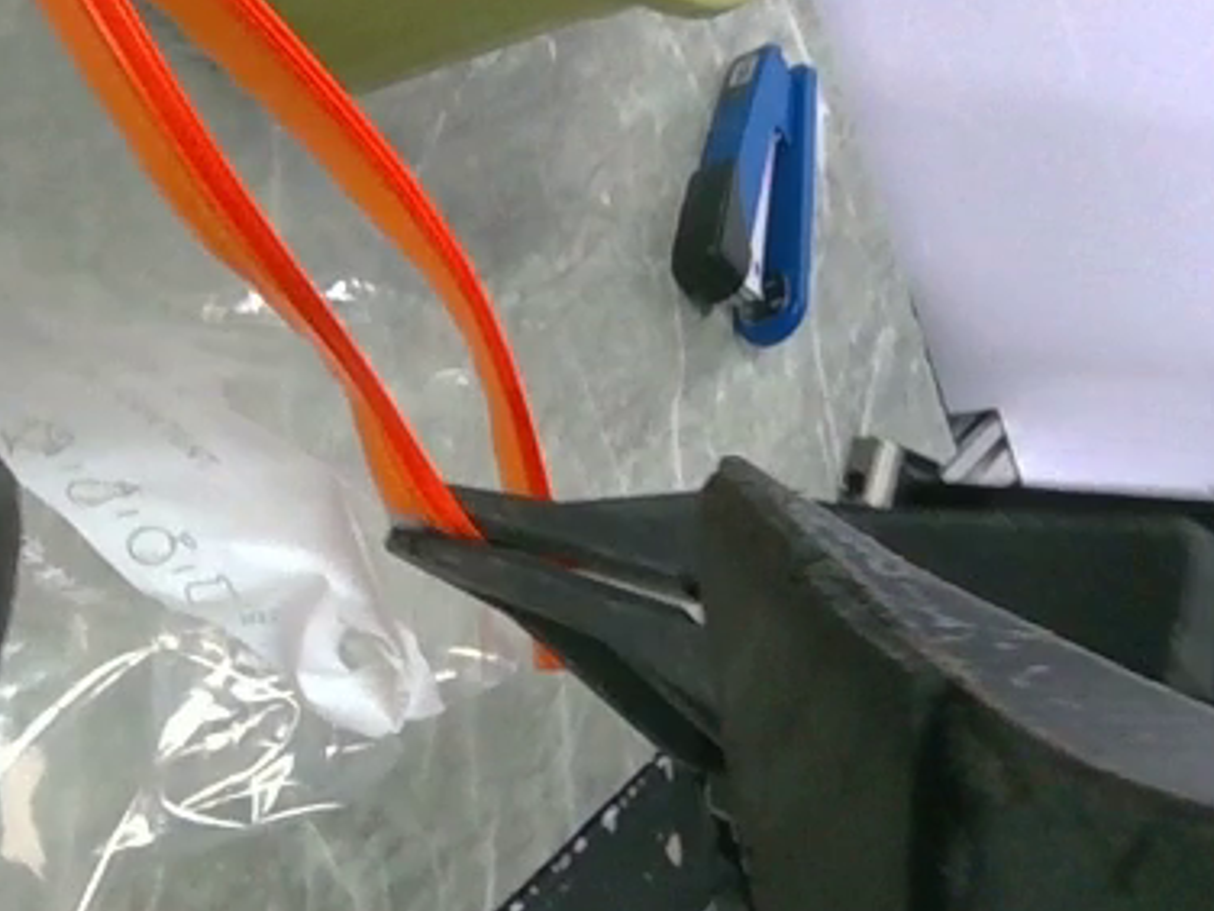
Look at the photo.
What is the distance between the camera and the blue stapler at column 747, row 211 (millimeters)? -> 631 millimeters
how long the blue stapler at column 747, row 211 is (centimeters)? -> 13.9 centimeters
